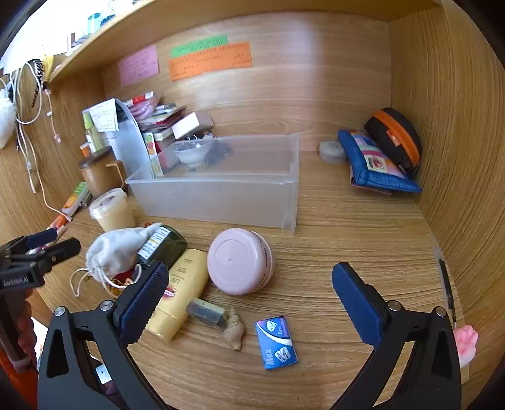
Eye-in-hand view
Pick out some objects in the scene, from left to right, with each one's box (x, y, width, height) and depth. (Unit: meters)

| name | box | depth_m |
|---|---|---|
| white drawstring pouch | [69, 223, 92, 74] | 0.166 |
| brown mug | [79, 146, 47, 52] | 0.303 |
| plastic cup with lid | [89, 188, 46, 44] | 0.228 |
| clear plastic bin | [126, 135, 173, 97] | 0.212 |
| dark green bottle | [137, 224, 50, 45] | 0.194 |
| yellow sunscreen bottle | [146, 249, 63, 93] | 0.177 |
| gray eraser | [186, 298, 42, 33] | 0.145 |
| pink round jar | [207, 228, 68, 67] | 0.162 |
| blue small box | [255, 316, 43, 54] | 0.130 |

